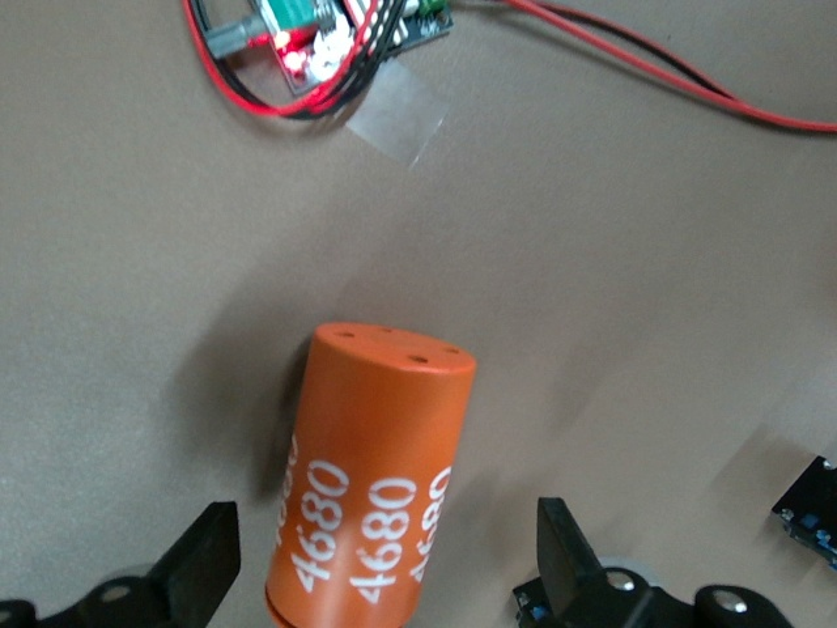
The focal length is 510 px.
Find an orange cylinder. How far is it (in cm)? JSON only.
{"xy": [385, 391], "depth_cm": 12.2}
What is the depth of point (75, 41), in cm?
12.6
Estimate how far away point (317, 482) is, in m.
0.128
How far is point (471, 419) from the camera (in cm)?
17.4
